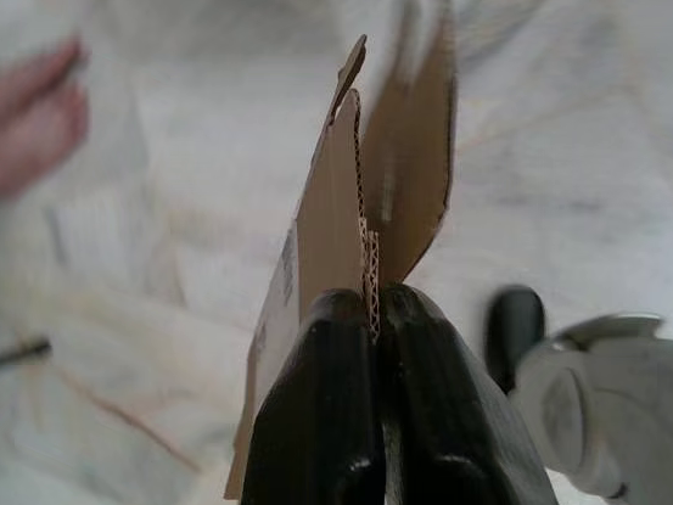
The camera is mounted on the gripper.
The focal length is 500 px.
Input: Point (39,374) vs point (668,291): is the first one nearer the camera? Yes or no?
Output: No
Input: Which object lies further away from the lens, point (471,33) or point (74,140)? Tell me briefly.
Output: Point (74,140).
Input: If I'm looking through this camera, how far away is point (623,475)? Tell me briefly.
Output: Estimated at 23 cm.
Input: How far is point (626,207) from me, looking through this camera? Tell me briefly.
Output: It's about 59 cm away.
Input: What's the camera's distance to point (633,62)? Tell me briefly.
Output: The depth is 59 cm.
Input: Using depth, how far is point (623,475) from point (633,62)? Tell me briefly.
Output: I'd say 54 cm.
